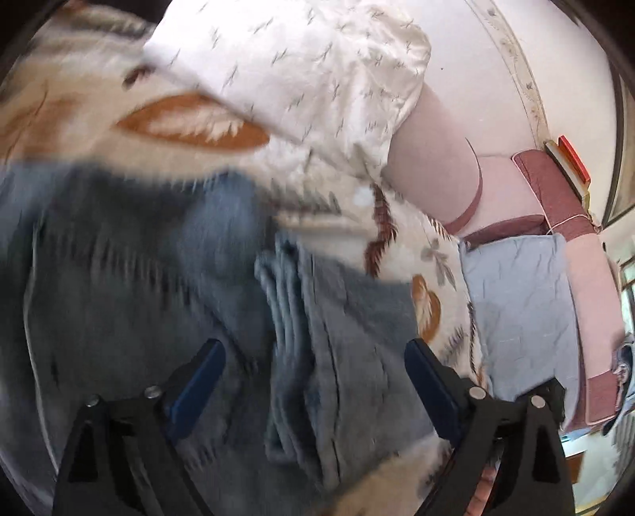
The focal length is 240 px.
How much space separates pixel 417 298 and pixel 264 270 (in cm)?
26.0

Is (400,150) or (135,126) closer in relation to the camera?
(135,126)

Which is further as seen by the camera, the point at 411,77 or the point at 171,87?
the point at 411,77

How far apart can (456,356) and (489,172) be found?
65.6 cm

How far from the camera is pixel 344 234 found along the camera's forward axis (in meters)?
0.255

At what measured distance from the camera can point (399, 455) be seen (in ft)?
0.623

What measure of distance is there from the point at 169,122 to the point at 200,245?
14.2 cm

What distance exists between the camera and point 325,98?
225 millimetres

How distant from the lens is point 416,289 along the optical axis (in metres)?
0.335

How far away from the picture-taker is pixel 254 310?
14.4 cm

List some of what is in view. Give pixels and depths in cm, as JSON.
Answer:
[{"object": "pale blue cushion", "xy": [520, 301], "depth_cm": 47.7}, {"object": "white sprigged pillow", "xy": [302, 67], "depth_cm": 18.8}, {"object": "leaf-patterned blanket", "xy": [190, 124], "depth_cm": 17.7}, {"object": "pink padded headboard", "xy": [432, 158], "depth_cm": 41.5}]

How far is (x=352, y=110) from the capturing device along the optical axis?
0.789 ft

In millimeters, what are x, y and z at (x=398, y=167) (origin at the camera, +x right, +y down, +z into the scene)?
(163, -202, 419)

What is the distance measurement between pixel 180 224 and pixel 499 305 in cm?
69.9

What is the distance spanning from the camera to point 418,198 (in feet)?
1.606

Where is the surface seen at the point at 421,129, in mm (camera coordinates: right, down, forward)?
(201, -265, 364)

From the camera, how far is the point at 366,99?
23.1cm

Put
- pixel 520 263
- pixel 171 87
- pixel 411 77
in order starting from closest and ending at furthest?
pixel 171 87 → pixel 411 77 → pixel 520 263
